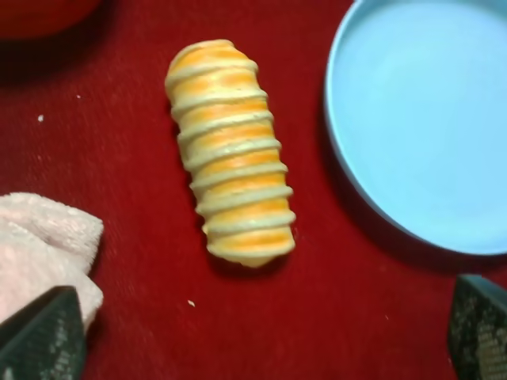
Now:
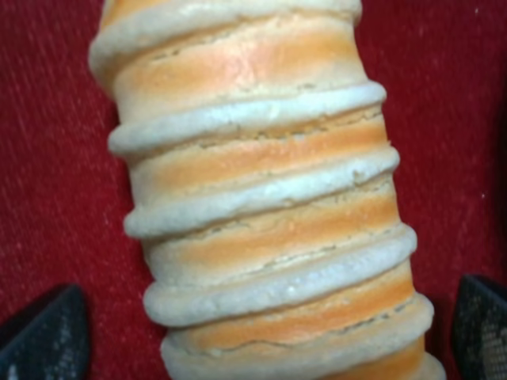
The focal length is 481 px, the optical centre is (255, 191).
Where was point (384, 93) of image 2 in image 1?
[266, 94]
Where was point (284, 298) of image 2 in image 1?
[234, 151]
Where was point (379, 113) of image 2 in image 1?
[264, 100]
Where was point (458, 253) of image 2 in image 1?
[305, 162]
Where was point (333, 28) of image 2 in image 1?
[247, 72]
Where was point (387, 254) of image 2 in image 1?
[267, 142]
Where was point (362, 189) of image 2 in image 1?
[258, 122]
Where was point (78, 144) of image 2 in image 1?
[152, 119]
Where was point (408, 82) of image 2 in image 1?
[281, 96]
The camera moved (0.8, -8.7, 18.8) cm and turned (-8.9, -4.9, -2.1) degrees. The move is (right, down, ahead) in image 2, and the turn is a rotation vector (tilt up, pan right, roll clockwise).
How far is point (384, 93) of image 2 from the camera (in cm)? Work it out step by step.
Match in image 1: (266, 94)
Lens distortion: small
Corrected for the turn = (266, 94) rotated by (8.9, 4.9, 2.1) degrees = (314, 13)
Parallax in y = 13 - 93 = -80 px
Pixels from centre = 13 - 191 = -178 px
Depth = (focal length * move down - pixels from centre * move ahead) / parallax = (481 * (-8.7) - (-178) * 18.8) / (-80) = (-4184.7 - (-3346.4)) / (-80) = -838.3 / (-80) = 10.5 cm
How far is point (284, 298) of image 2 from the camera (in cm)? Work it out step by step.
Match in image 1: (234, 151)
Lens distortion: small
Corrected for the turn = (234, 151) rotated by (8.9, 4.9, 2.1) degrees = (278, 74)
Parallax in y = 74 - 298 = -224 px
Pixels from centre = 74 - 191 = -117 px
Depth = (focal length * move down - pixels from centre * move ahead) / parallax = (481 * (-8.7) - (-117) * 18.8) / (-224) = (-4184.7 - (-2199.6)) / (-224) = -1985.1 / (-224) = 8.9 cm
